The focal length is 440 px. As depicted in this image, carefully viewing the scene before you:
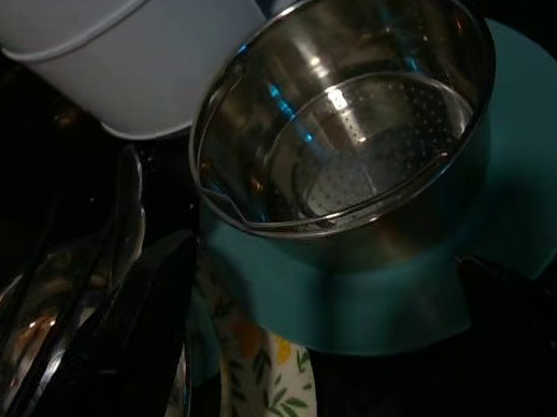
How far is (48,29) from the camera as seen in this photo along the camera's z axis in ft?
0.774

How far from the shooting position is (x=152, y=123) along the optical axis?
0.303 metres

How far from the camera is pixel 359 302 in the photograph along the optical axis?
0.634ft

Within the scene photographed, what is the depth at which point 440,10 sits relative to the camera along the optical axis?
0.175 m

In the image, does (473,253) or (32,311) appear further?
(32,311)

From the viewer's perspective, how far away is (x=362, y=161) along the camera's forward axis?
0.219m

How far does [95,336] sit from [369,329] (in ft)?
0.442

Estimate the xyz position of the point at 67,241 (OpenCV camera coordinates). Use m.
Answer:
(-0.156, 0.024, 0.331)

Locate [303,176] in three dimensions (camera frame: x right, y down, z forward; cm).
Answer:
(1.3, -1.7, 23.1)

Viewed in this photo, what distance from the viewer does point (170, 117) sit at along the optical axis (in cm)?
29.8

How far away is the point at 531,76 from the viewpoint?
0.198 m

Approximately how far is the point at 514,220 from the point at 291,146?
11.4 centimetres

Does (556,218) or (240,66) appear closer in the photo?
(556,218)

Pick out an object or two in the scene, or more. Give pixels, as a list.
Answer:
- spoon [123, 228]

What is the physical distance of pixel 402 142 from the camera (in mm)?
212

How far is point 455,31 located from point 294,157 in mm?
99

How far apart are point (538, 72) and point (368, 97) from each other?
3.13 inches
